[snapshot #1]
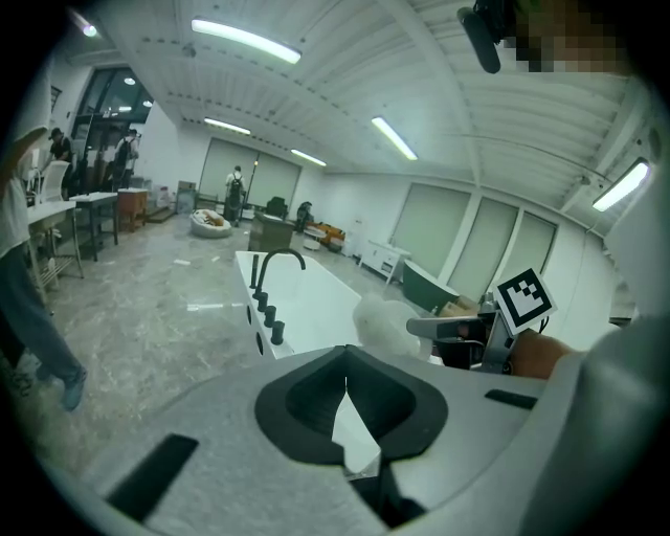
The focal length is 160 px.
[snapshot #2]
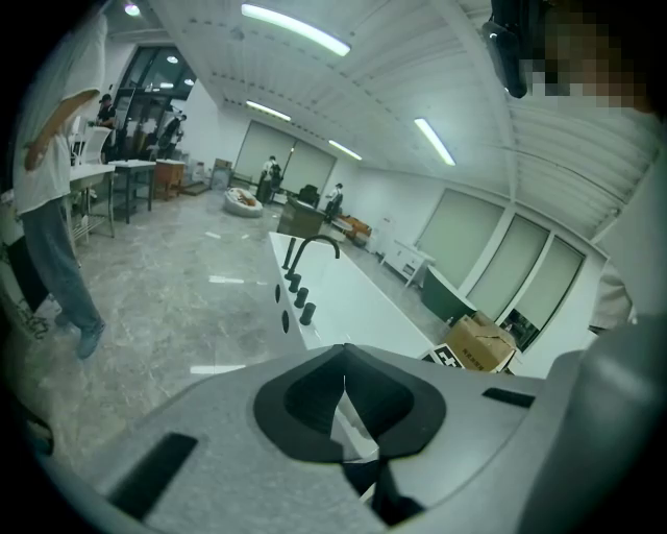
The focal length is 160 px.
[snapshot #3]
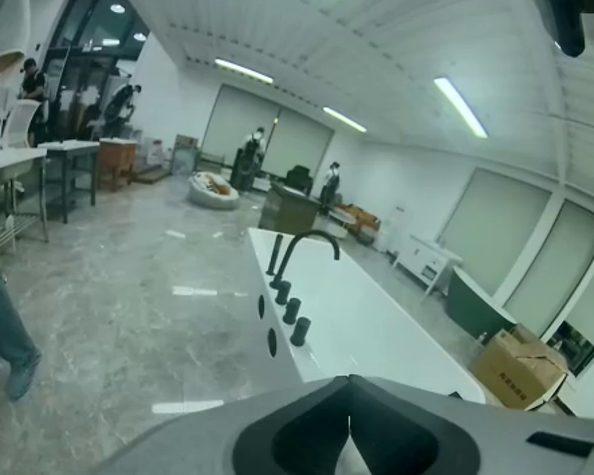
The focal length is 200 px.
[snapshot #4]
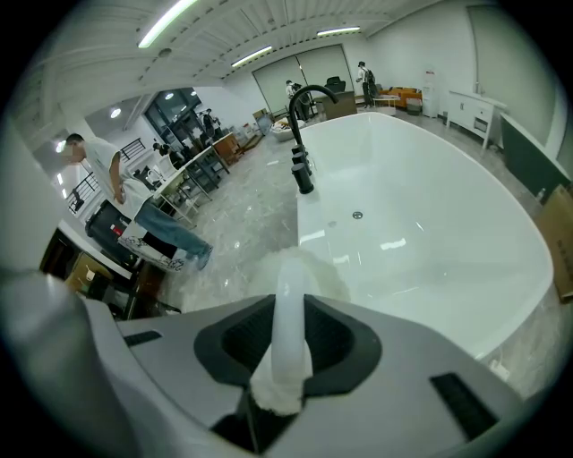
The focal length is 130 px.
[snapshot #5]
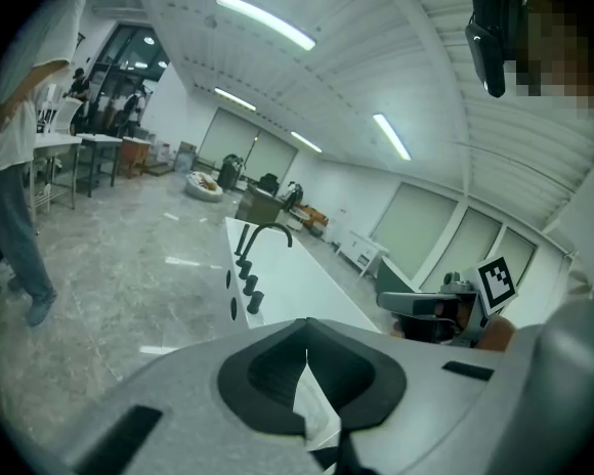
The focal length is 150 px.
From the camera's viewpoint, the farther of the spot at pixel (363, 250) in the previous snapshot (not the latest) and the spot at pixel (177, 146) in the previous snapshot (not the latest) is the spot at pixel (177, 146) in the previous snapshot (not the latest).
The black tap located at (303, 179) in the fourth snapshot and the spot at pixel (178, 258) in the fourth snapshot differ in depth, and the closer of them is the black tap located at (303, 179) in the fourth snapshot.
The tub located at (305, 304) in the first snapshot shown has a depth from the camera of 1.51 metres.
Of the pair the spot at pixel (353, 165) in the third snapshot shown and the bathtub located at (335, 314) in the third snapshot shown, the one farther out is the spot at pixel (353, 165) in the third snapshot shown.
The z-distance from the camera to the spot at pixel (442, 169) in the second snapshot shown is 3.01 metres.
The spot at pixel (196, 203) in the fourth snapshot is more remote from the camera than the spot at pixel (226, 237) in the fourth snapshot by 1.25 metres.
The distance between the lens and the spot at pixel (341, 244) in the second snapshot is 4.11 metres.
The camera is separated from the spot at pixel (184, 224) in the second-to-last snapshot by 2.15 metres.
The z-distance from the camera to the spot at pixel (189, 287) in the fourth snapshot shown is 1.18 metres.
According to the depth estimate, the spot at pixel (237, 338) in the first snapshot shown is 1.06 metres from the camera.
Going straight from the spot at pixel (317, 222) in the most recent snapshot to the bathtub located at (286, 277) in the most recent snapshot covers 3.58 metres.
